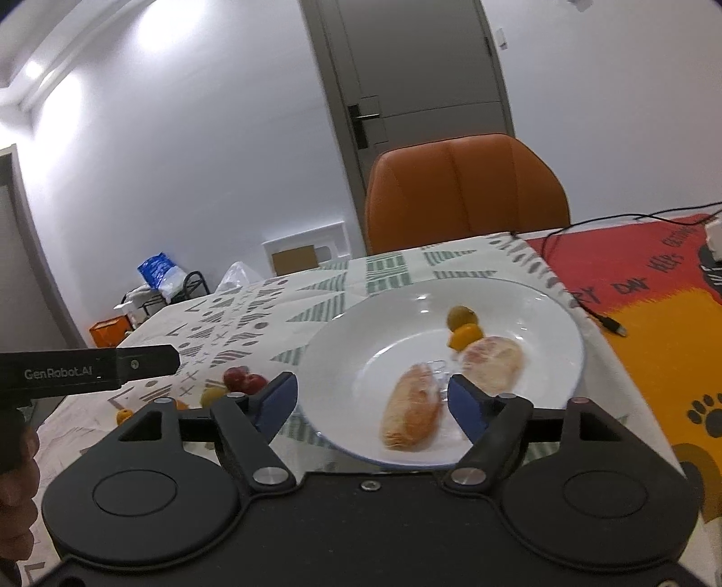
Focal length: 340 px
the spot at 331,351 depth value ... 0.27 m
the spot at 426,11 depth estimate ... 1.22 m
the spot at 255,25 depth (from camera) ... 1.25 m
